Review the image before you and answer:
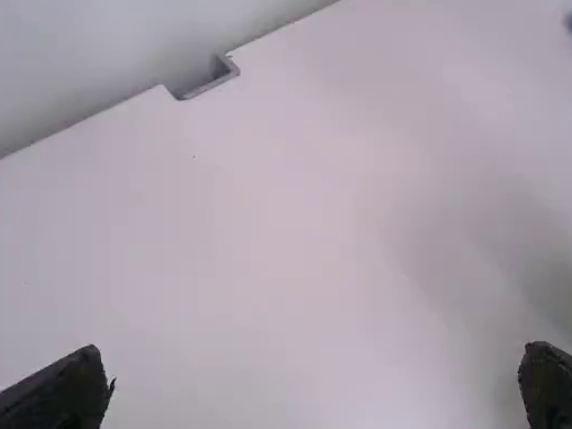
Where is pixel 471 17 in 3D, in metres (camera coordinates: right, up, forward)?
(0.201, 0.214, 0.450)

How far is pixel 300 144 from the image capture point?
0.359 metres

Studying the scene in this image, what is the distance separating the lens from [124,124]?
367 millimetres

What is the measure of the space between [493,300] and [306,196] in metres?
0.156

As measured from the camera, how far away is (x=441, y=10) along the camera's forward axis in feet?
1.490

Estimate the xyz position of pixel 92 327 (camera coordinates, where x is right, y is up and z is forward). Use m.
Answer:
(-0.124, -0.072, 0.283)

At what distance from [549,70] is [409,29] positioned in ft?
0.481

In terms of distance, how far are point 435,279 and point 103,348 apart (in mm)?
226

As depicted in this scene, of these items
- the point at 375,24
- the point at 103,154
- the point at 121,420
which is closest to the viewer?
the point at 121,420

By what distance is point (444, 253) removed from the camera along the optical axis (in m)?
0.312

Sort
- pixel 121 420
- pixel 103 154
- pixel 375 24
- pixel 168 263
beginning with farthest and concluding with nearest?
pixel 375 24 → pixel 103 154 → pixel 168 263 → pixel 121 420

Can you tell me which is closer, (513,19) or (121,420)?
(121,420)

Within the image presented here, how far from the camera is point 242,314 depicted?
0.946 ft

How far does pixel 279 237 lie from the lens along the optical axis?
1.039 feet

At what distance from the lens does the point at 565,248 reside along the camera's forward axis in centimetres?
31.6

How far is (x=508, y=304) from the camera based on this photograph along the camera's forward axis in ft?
0.963

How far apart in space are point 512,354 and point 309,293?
14.2cm

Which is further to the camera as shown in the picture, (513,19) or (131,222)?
(513,19)

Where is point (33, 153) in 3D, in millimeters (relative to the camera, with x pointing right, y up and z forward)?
(-200, 48, 351)

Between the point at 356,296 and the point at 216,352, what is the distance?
10.0 cm

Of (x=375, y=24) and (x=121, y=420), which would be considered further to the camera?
(x=375, y=24)

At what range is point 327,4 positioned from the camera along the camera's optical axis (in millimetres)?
475

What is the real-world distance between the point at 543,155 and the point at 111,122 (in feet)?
1.220
